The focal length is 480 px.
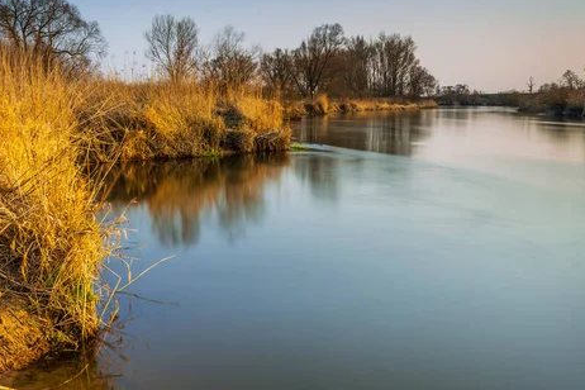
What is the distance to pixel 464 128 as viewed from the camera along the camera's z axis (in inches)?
845

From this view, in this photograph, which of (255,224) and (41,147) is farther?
(255,224)

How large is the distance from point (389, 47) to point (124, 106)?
5039 cm

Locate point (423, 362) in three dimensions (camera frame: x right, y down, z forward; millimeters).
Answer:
(705, 903, 2656)

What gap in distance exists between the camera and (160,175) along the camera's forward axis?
8.68 m

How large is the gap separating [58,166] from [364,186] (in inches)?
217

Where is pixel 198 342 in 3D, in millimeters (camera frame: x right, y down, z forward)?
(-554, 863, 2806)

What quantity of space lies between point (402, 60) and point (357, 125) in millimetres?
36036

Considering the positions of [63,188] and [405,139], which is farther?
[405,139]

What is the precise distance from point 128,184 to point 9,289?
5.49 metres

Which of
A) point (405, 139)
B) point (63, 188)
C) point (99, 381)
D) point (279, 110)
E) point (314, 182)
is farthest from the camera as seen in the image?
point (405, 139)

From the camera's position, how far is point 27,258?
2636mm

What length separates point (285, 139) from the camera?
12571 mm

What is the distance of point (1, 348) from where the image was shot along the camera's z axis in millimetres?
2299

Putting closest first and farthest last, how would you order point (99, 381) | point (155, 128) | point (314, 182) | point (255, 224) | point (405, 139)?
point (99, 381), point (255, 224), point (314, 182), point (155, 128), point (405, 139)

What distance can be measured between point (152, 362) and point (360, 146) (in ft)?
40.8

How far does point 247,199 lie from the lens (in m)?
6.84

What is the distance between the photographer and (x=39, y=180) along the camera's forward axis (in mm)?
2950

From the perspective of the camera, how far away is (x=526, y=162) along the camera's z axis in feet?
35.7

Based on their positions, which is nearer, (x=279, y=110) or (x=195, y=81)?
(x=195, y=81)

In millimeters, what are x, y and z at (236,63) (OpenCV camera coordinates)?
(-1602, -3727, 13357)

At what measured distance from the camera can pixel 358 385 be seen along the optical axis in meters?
2.44

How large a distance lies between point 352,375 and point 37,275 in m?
1.81
